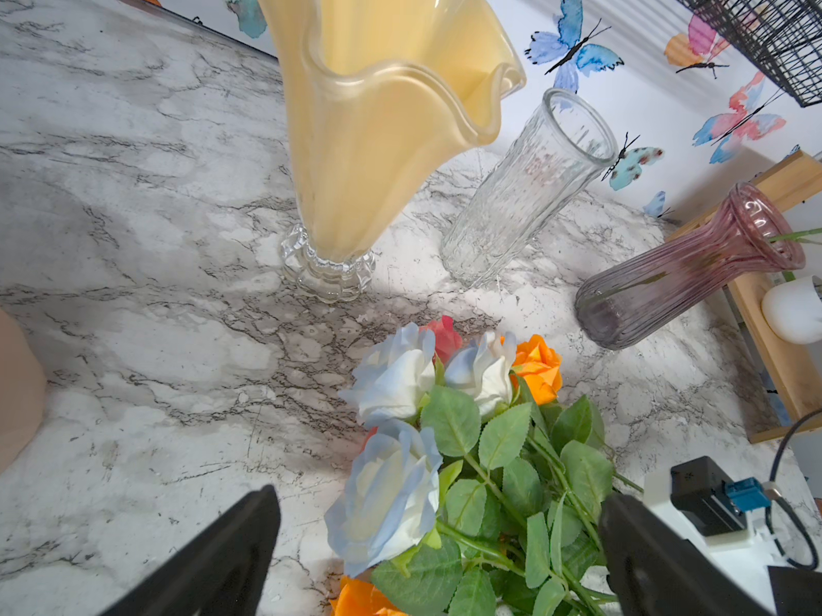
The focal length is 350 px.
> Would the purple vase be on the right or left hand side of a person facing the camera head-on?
Left
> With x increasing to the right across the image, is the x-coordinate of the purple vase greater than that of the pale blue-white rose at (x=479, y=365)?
Yes
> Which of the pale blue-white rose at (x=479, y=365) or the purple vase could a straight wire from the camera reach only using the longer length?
The purple vase
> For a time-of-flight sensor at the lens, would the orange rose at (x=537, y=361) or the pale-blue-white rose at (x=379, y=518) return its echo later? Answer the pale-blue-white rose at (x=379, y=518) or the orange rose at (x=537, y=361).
The orange rose
